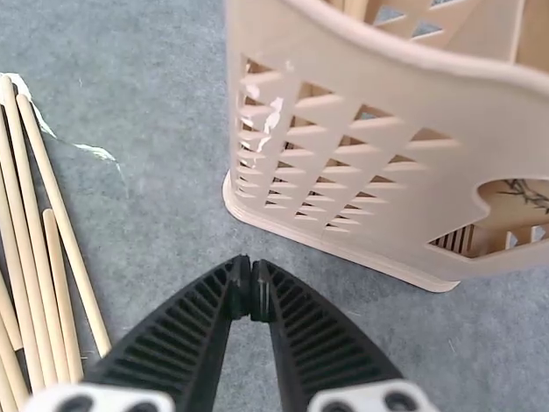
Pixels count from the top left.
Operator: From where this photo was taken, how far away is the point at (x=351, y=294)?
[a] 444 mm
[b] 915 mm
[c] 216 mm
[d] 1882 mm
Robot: c
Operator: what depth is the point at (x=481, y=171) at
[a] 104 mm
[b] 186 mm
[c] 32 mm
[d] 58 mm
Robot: a
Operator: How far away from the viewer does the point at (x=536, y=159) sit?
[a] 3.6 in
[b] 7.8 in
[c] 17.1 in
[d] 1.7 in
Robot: a
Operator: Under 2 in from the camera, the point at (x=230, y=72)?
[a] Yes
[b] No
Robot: b
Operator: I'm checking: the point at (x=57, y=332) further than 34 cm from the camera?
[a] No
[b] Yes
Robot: a
